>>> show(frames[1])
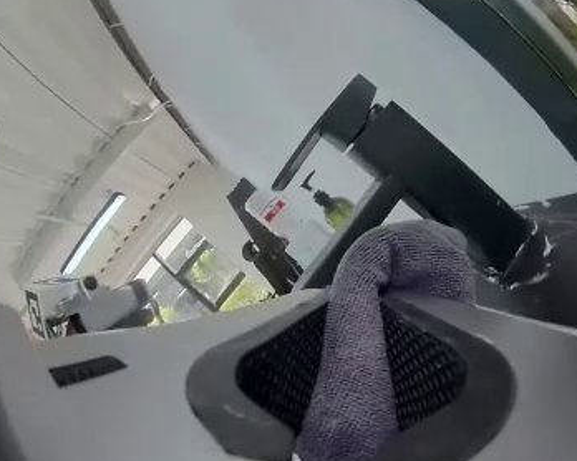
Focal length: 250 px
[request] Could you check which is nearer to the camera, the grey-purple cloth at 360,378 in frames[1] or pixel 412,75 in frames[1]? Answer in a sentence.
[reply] The grey-purple cloth at 360,378 in frames[1] is closer.
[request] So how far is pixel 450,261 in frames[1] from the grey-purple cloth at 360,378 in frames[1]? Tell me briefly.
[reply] Somewhere around 6.0 cm.
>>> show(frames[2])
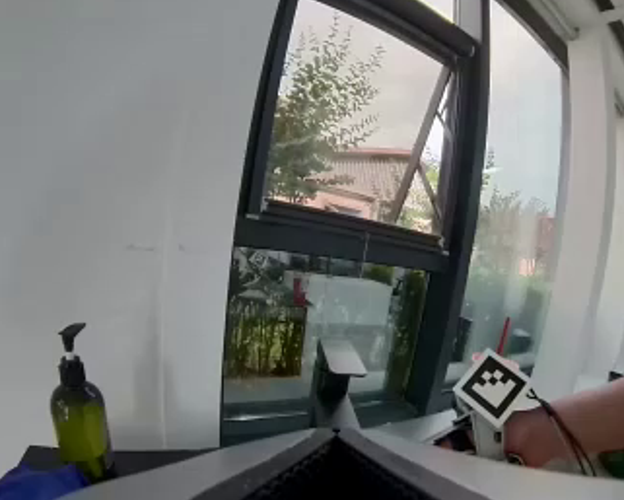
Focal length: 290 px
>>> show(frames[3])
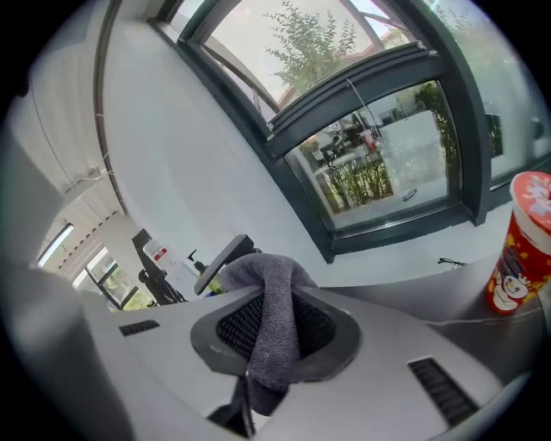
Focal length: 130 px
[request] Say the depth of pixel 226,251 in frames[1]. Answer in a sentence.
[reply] It's 427.5 cm away.
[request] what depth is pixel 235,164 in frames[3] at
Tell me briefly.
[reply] Estimated at 38.7 cm.
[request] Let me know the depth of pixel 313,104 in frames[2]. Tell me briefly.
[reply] Looks like 83.2 cm.
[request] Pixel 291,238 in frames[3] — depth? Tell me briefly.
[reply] Estimated at 50.4 cm.
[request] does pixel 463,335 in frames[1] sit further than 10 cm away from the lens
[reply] No.
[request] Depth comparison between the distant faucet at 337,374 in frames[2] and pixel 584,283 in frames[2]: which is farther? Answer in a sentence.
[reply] Pixel 584,283 in frames[2], it's more distant.
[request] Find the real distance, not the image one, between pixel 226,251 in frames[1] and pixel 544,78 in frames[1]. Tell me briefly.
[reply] Just about 433.2 cm.
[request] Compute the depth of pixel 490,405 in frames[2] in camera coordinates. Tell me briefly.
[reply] Approximately 24.1 cm.
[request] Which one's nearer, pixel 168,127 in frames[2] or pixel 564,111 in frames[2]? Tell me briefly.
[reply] Pixel 168,127 in frames[2], it seems.
